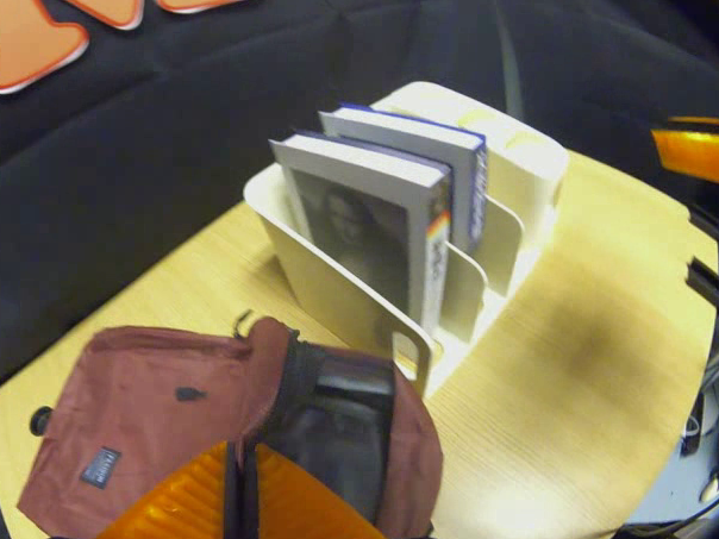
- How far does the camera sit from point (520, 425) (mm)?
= 346
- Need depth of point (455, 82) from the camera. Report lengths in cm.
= 92.7
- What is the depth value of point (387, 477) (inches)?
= 11.3
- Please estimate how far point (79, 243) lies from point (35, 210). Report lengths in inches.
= 3.6
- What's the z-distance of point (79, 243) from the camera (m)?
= 0.400
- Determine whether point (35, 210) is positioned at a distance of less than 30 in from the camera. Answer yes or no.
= Yes.
